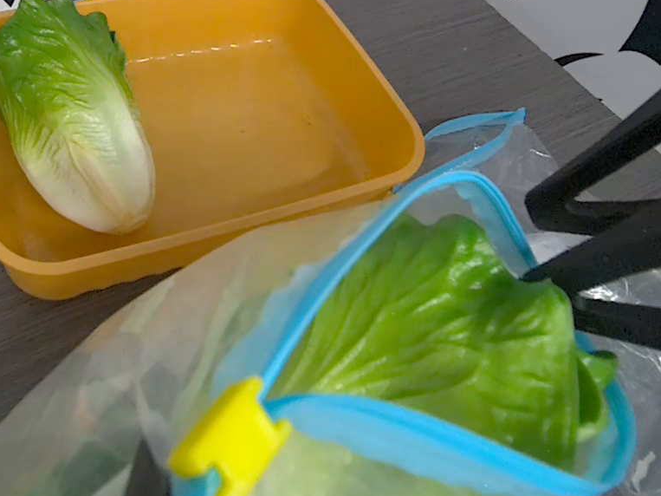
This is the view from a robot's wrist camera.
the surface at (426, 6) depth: 742 mm
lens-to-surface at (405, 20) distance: 713 mm
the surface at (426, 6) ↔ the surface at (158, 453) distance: 736 mm
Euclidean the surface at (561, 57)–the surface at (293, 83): 386 mm
